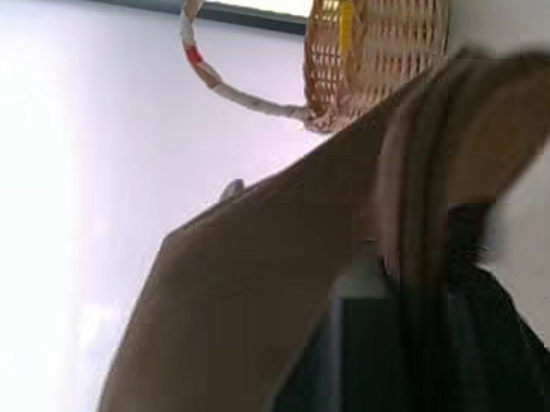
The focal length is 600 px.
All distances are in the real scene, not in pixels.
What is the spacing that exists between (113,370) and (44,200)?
734 millimetres

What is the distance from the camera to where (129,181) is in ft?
2.793

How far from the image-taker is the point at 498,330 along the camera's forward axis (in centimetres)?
6.7

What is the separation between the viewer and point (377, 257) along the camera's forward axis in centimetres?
8.3

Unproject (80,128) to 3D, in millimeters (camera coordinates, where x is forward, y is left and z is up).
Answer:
(870, 269, 107)

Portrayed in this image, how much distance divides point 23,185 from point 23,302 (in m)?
0.160

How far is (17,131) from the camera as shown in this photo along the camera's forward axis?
0.866 meters

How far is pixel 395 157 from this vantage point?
8.1 centimetres

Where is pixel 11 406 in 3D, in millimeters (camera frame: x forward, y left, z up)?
(758, 322, -248)

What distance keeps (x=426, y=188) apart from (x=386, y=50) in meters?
0.524

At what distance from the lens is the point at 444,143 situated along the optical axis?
3.11 inches

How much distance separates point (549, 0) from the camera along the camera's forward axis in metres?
0.402

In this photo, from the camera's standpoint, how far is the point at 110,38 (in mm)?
922

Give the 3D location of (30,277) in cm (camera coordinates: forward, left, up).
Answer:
(80.6, 31.3, -9.4)

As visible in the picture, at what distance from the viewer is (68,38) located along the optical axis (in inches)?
36.14
